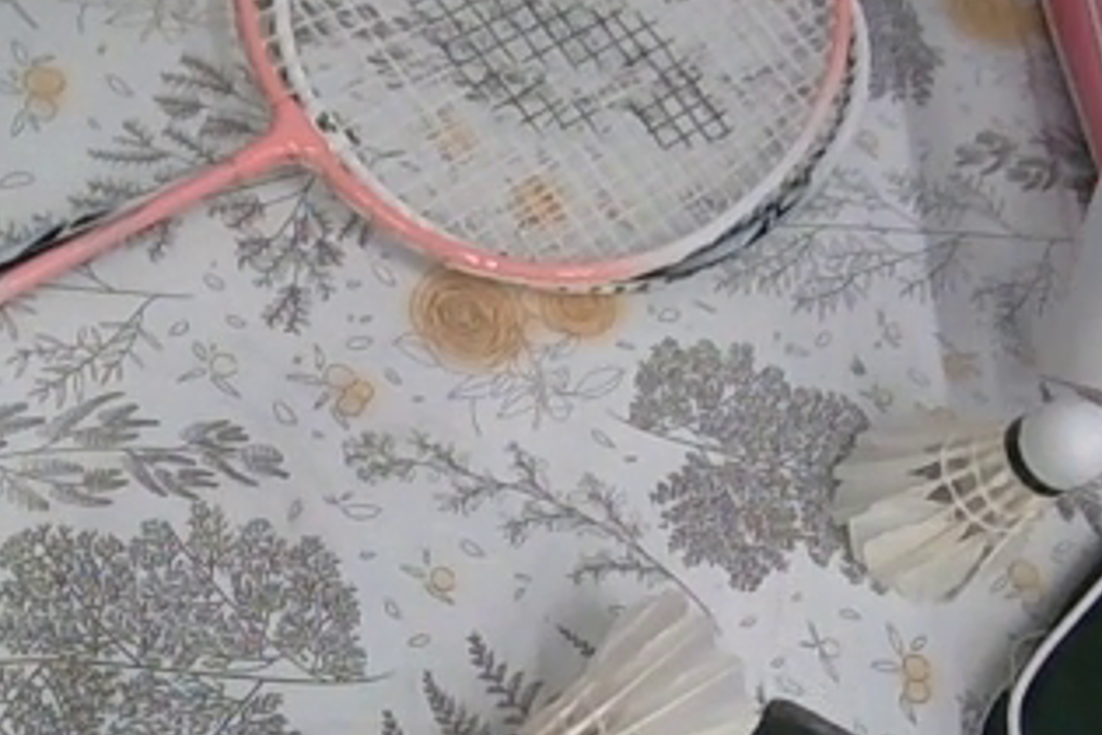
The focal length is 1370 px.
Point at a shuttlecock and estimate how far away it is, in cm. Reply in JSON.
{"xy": [935, 491], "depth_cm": 43.0}
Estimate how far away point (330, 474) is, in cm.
41.9
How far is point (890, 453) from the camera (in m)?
0.449
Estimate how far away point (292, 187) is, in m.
0.451
